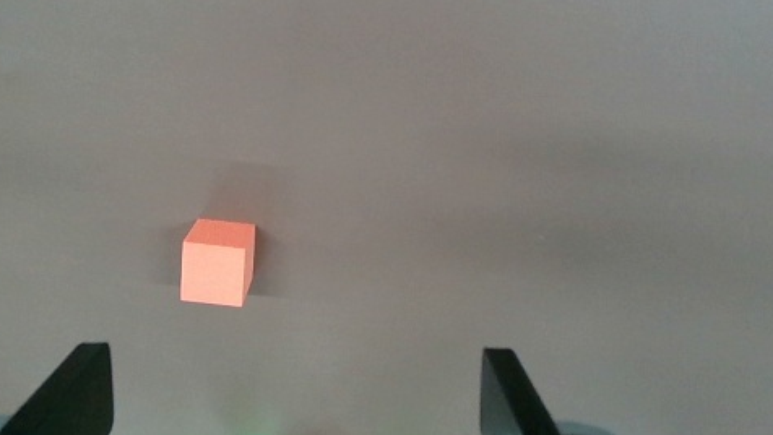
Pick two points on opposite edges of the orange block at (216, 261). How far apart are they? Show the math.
Physical span ≈ 8.3 cm
Opposite edges: (213, 304), (221, 219)
Span in pixels = sqrt((221 - 213)^2 + (304 - 219)^2) = 85 px
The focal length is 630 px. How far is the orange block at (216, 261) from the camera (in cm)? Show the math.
Depth = focal length * physical span / span in pixels = 630 * 8.3 / 85 = 61.5 cm
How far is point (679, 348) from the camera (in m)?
0.673
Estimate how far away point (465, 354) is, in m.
0.682
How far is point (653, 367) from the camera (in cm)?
68.0
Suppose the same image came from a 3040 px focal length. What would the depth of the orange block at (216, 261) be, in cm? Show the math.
Depth = focal length * physical span / span in pixels = 3040 * 8.3 / 85 = 296.8 cm
